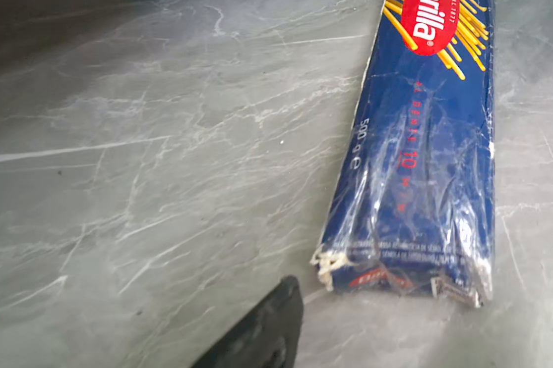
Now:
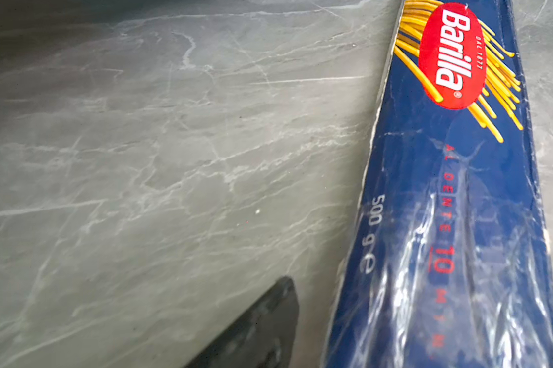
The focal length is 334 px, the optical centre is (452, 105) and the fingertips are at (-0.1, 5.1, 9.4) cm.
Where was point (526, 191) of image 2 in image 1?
[480, 115]
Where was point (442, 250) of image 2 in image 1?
[408, 153]
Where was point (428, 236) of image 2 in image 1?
[399, 145]
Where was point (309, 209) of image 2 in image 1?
[321, 139]
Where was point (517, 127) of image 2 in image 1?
[479, 68]
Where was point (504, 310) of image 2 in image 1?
[448, 189]
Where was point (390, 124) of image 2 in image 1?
[375, 68]
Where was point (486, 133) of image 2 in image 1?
[450, 72]
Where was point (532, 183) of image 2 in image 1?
[486, 109]
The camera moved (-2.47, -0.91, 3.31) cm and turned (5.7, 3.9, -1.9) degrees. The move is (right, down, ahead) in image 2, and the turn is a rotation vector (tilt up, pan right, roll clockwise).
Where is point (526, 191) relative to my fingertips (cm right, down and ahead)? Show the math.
In image 1: (480, 115)
Lens distortion: small
Without the rotation = (480, 115) rotated by (-5.7, -3.9, 1.9) degrees = (456, 149)
Disparity in x = 456 - 526 = -70 px
Pixels from centre = 456 - 452 = 4 px
Depth = (focal length * move right - pixels from centre * move ahead) / disparity = (334 * (-2.47) - 4 * 3.31) / (-70) = (-824.98 - 13.24) / (-70) = -838.22 / (-70) = 12.0 cm
Right of the camera ~ 2.7 cm
Down from the camera ~ 2.9 cm
Offset = (right, down, depth) - fingertips = (2.7, 2.9, 12.0) - (-0.1, 5.1, 9.4) = (2.8, -2.2, 2.6) cm
Between the fingers? no
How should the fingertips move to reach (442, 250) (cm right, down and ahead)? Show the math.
In image 1: (408, 153)
Lens distortion: small, but non-square pixels can throw off triangulation
Estimated depth ~ 9.8 cm
Right of the camera ~ -0.3 cm
Down from the camera ~ 4.0 cm
Offset = (right, down, depth) - fingertips = (-0.3, 4.0, 9.8) - (-0.1, 5.1, 9.4) = (-0.2, -1.1, 0.4) cm
Between the fingers? maybe
